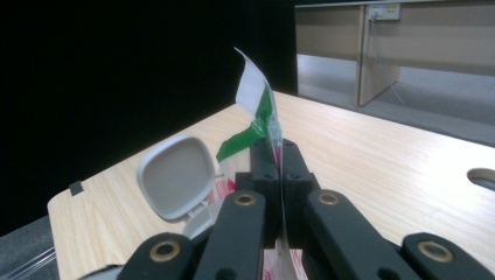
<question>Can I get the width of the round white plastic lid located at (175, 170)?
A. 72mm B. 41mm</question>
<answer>A</answer>
